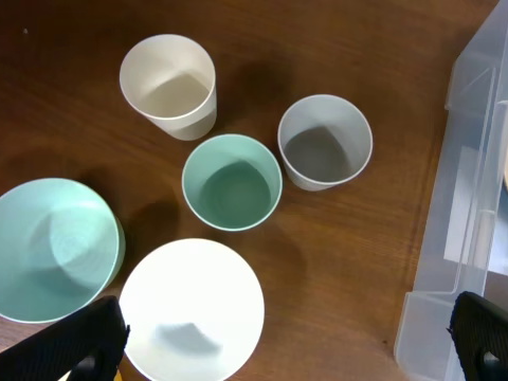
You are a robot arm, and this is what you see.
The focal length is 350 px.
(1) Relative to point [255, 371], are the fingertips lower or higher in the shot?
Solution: higher
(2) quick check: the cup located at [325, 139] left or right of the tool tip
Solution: right
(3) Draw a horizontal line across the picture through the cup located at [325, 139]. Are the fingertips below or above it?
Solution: below
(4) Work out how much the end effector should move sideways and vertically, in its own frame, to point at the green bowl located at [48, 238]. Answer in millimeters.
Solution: left 235 mm, down 113 mm
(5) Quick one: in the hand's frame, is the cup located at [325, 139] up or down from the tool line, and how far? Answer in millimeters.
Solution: down 35 mm
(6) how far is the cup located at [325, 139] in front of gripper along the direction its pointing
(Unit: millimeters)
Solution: 271 mm
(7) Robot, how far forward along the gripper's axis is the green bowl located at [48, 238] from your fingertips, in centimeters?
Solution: 20.4 cm
